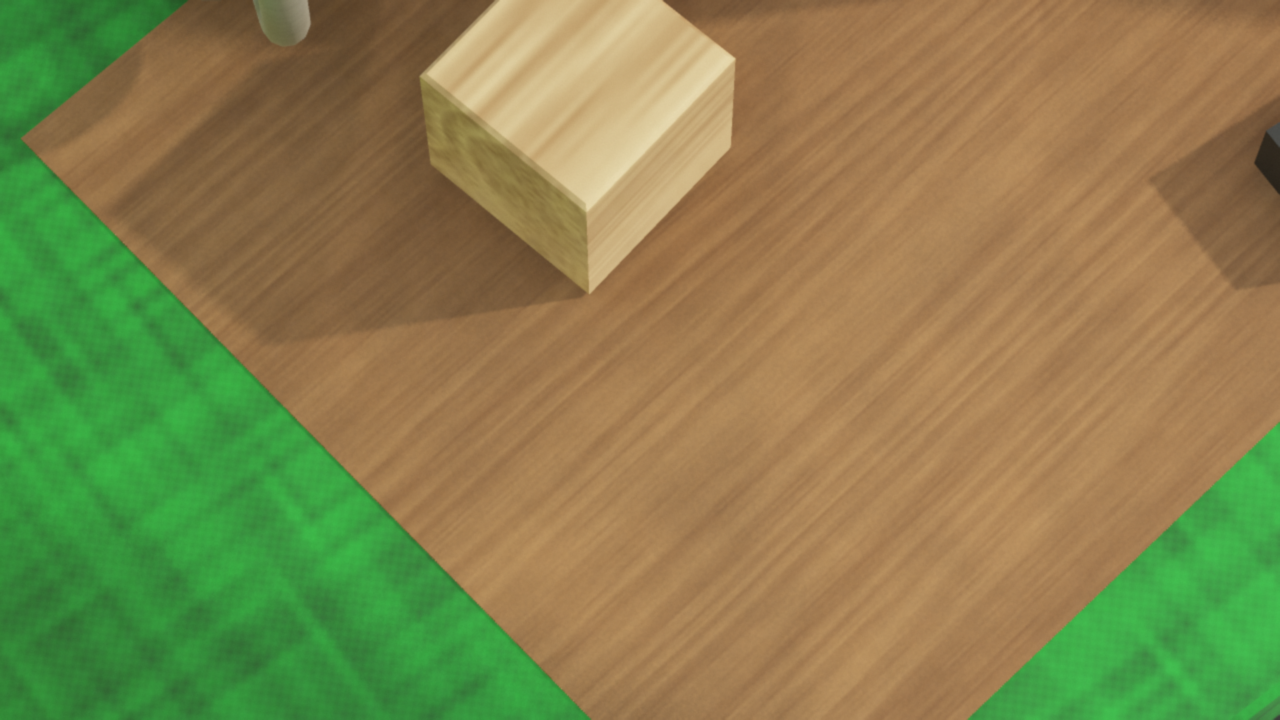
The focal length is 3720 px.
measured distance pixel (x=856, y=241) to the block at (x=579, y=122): 7.4 cm
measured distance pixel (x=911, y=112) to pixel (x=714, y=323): 6.5 cm
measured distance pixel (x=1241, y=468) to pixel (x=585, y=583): 13.9 cm
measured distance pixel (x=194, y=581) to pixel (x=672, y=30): 15.0 cm
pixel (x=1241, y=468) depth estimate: 77.5 cm
